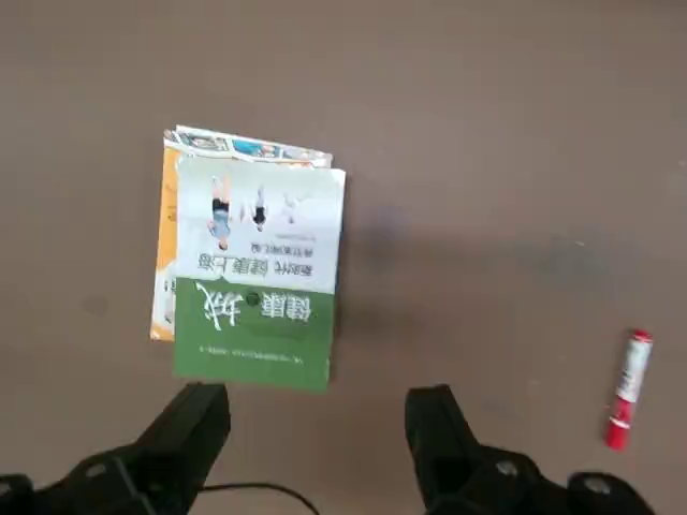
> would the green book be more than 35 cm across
no
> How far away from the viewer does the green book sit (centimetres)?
44 cm
